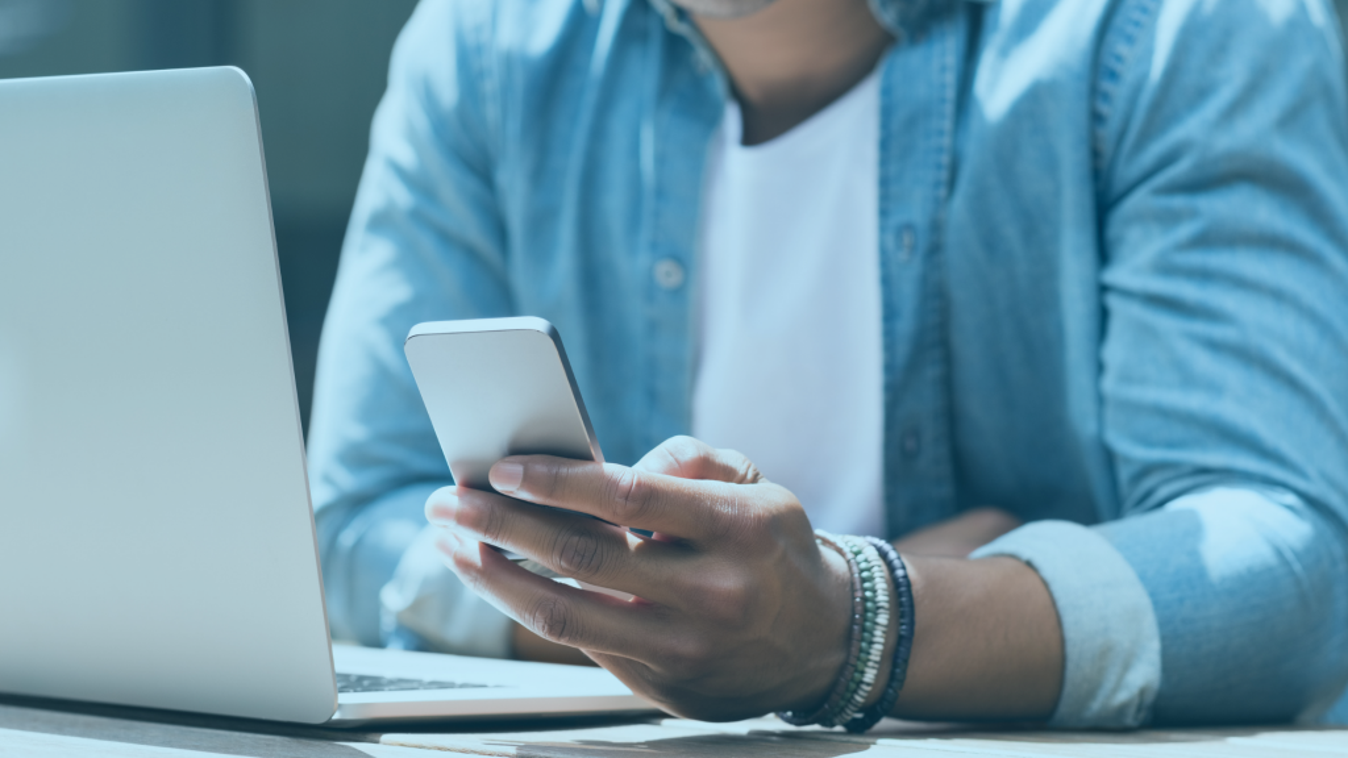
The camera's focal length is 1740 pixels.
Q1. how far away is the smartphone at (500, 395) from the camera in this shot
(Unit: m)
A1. Close to 0.675 metres.

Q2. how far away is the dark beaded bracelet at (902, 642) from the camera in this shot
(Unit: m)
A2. Close to 0.773 metres.

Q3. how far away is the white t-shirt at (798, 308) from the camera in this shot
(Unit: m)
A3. Close to 1.163 metres.

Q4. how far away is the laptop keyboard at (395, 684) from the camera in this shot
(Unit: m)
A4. Close to 0.785 metres.

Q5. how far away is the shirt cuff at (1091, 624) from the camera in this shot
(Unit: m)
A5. Close to 0.824 metres.

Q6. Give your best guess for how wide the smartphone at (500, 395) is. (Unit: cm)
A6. 6.9 centimetres

